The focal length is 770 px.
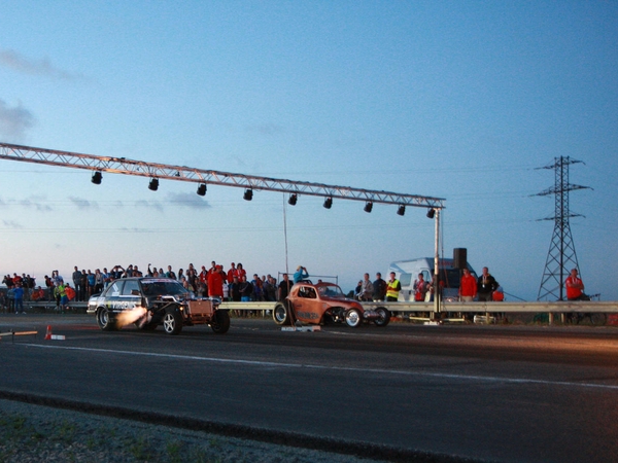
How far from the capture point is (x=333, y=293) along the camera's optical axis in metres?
24.2

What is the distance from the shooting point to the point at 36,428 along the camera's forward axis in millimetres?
6969

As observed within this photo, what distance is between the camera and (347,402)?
317 inches

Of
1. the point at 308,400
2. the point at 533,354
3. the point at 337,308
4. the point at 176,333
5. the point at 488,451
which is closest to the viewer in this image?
the point at 488,451

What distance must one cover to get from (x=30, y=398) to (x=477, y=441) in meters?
5.16

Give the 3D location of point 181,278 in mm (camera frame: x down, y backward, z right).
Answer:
(2134, -35148, -5787)

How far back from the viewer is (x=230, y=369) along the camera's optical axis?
36.5 feet

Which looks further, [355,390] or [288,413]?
[355,390]

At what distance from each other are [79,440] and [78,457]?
57 centimetres

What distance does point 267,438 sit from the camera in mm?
6465

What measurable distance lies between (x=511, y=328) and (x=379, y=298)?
23.6ft

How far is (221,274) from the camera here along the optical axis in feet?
105

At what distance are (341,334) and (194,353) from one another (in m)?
6.27

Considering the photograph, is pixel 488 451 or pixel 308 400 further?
pixel 308 400

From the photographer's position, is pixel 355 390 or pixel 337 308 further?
pixel 337 308

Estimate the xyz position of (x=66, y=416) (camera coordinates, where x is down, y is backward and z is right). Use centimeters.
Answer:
(183, -762, -240)

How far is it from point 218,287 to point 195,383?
21.2m

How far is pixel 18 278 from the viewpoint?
45.1m

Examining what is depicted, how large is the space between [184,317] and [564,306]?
1191 cm

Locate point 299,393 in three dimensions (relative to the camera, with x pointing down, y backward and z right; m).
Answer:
(1.83, -8.74, -0.11)

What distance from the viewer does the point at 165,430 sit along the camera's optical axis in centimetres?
683

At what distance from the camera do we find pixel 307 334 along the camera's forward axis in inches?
767

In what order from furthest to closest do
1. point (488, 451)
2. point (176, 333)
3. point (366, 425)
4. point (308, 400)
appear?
point (176, 333)
point (308, 400)
point (366, 425)
point (488, 451)
